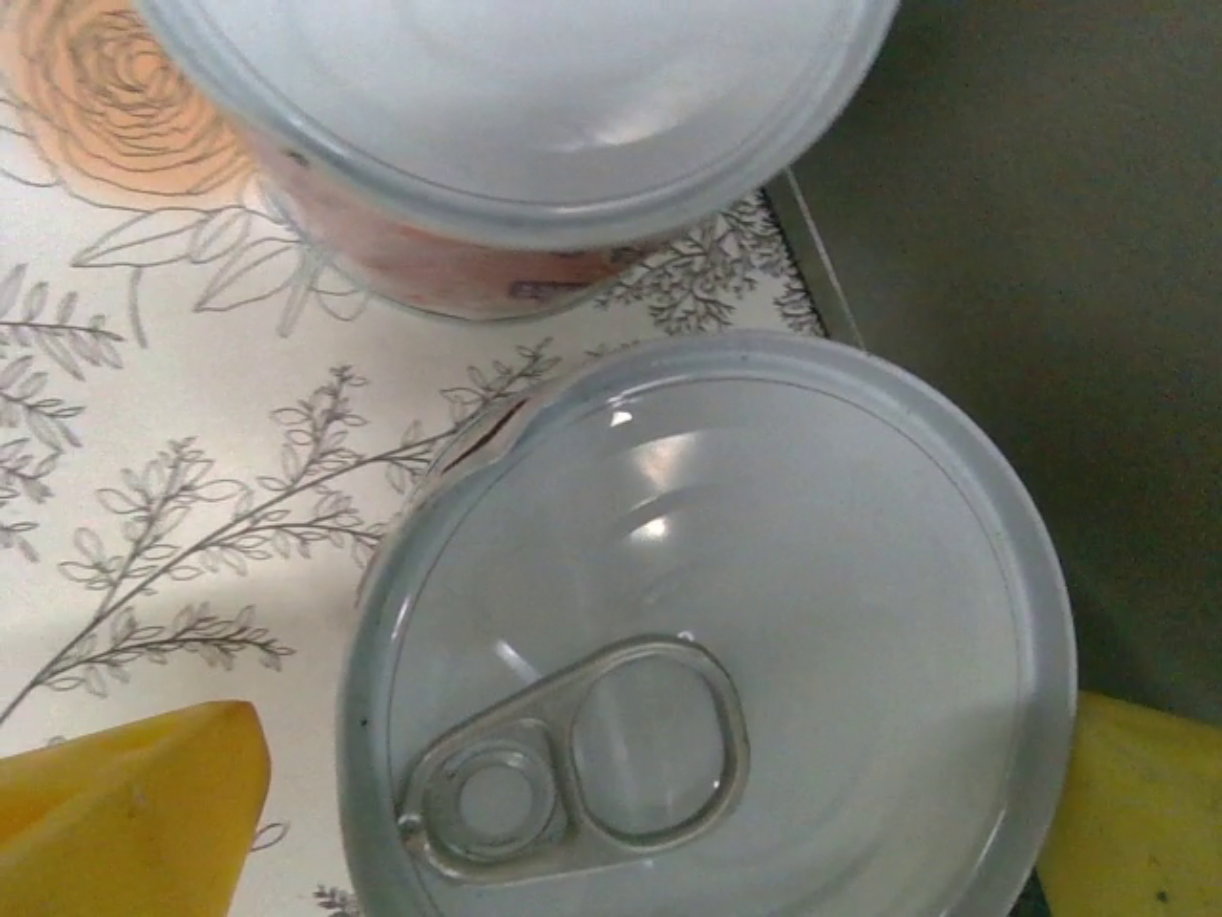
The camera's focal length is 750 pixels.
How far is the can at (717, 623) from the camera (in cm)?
8.0
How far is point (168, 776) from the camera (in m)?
0.077
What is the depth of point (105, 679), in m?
0.112
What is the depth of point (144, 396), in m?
0.112
